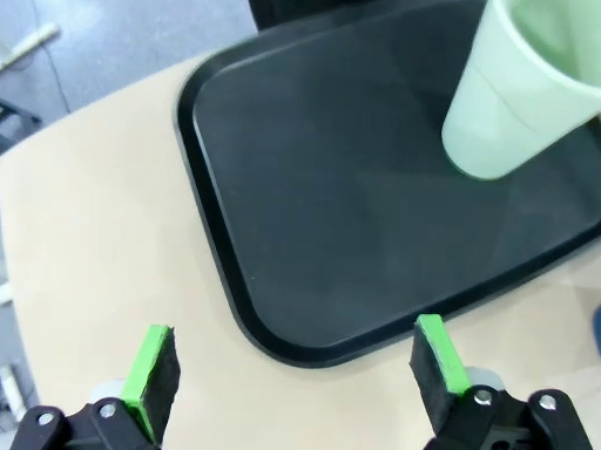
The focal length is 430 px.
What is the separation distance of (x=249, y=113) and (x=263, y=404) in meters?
0.223

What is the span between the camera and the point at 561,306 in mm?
284

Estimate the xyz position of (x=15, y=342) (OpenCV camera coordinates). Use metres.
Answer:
(-0.959, 0.406, 1.173)

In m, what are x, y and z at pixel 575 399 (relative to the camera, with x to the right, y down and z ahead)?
(0.218, 0.139, 0.267)

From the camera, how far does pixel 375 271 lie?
0.296 metres

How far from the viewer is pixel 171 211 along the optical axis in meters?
0.319

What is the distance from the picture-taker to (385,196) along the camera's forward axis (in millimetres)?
307

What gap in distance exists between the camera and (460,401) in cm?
9.6

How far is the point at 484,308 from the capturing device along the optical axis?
0.949 feet

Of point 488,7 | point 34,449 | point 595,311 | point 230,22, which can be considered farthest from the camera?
point 230,22

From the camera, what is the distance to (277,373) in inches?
11.42

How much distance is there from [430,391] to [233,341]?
205mm

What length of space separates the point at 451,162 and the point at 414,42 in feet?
0.369

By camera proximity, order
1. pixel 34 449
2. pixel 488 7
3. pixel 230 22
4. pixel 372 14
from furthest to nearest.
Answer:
pixel 230 22, pixel 372 14, pixel 488 7, pixel 34 449

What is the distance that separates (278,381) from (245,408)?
3.2 centimetres

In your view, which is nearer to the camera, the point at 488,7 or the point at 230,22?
the point at 488,7

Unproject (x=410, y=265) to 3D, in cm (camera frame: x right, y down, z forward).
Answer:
(7.8, 2.9, 29.5)

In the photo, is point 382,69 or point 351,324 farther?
point 382,69

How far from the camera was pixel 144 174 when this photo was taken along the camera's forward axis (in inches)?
12.88

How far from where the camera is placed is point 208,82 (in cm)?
33.6

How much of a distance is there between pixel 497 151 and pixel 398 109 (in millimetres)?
95

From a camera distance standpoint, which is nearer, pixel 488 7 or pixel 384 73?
pixel 488 7

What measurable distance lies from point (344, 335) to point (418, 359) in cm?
16.5
